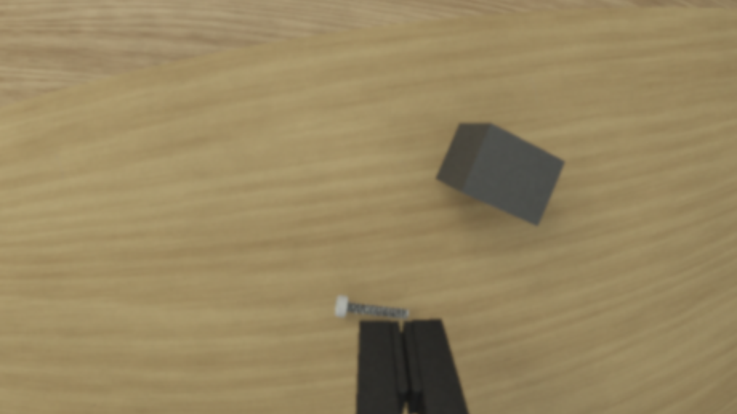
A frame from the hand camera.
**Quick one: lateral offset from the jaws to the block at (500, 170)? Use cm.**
From here, 2.9 cm right.

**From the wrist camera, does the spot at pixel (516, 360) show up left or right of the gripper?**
Going by the photo, right.

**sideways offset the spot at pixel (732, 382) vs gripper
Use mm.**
225 mm right.

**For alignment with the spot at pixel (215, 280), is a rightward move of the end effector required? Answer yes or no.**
no

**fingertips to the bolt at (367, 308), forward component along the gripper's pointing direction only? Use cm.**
Roughly 2.7 cm ahead of the tips.

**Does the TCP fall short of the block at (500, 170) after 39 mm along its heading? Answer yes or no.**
no

